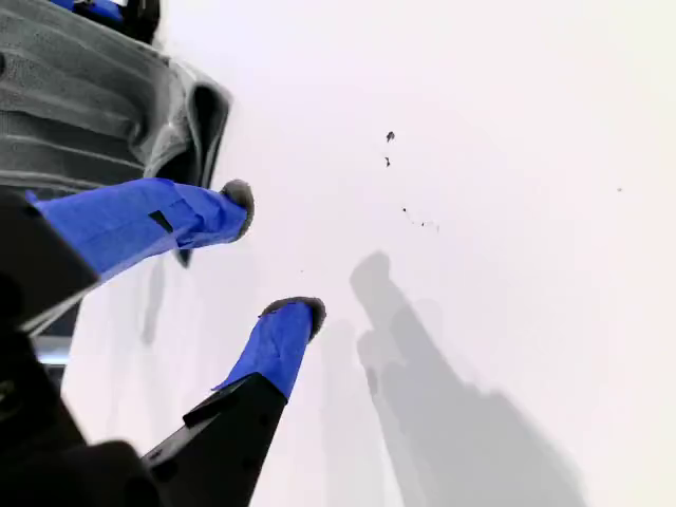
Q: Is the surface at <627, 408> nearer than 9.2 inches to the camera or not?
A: Yes.
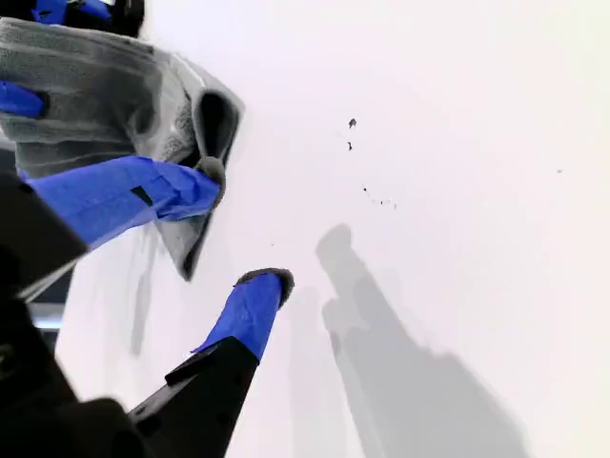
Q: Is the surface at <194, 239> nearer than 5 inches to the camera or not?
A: No.
